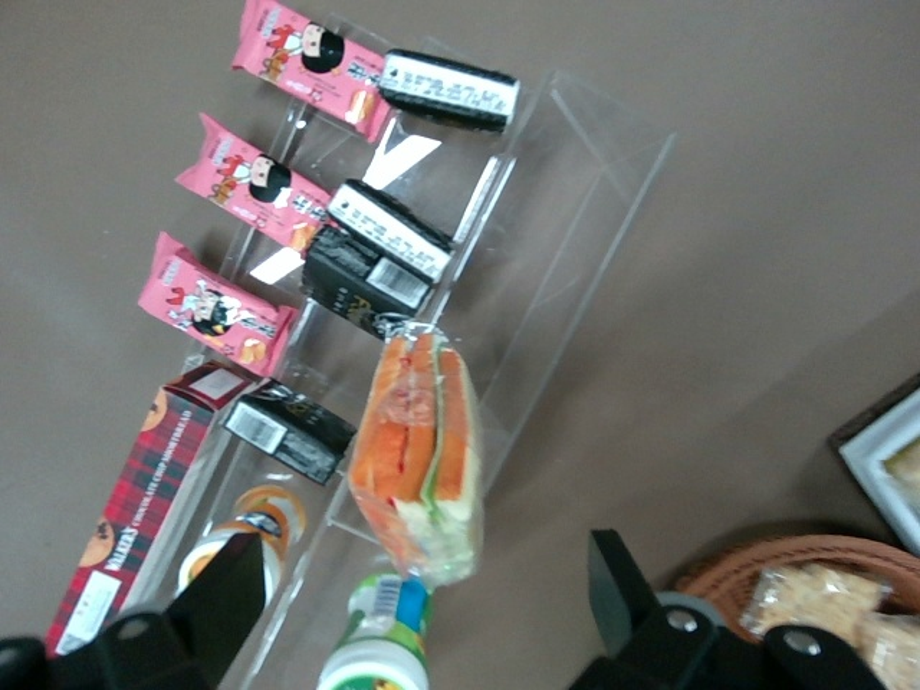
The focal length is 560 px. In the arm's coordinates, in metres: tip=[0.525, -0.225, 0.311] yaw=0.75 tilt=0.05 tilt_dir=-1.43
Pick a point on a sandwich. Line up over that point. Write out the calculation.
Sandwich: pixel (417, 475)
Going straight down, the gripper lands at: (448, 442)
Offset right in the picture ~ -0.013 m
Offset up in the picture ~ -0.011 m
Picture right, in the arm's axes = (cos(yaw), sin(yaw)) = (cos(0.75), sin(0.75)) = (0.732, 0.682)
Picture up, in the arm's axes = (-sin(yaw), cos(yaw)) = (-0.682, 0.732)
Move = offset right * picture right + offset up * picture up = -0.013 * (0.732, 0.682) + (-0.011) * (-0.682, 0.732) = (-0.002, -0.017) m
New position = tip + move = (0.525, -0.225) + (-0.002, -0.017) = (0.523, -0.242) m
Distance to move = sqrt((-0.002)**2 + (-0.017)**2) = 0.017 m
Lined up already (within 0.02 m)? 0.017 < 0.02, so yes
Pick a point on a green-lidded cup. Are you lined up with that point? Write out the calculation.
Green-lidded cup: pixel (377, 646)
Going straight down, the gripper lands at: (448, 442)
Offset right in the picture ~ -0.040 m
Offset up in the picture ~ -0.112 m
Picture right, in the arm's axes = (cos(yaw), sin(yaw)) = (cos(0.75), sin(0.75)) = (0.732, 0.682)
Picture up, in the arm's axes = (-sin(yaw), cos(yaw)) = (-0.682, 0.732)
Move = offset right * picture right + offset up * picture up = -0.040 * (0.732, 0.682) + (-0.112) * (-0.682, 0.732) = (0.047, -0.109) m
New position = tip + move = (0.525, -0.225) + (0.047, -0.109) = (0.572, -0.334) m
Distance to move = sqrt(0.047**2 + (-0.109)**2) = 0.119 m
Lined up (within 0.02 m)? 0.119 >= 0.02, so no
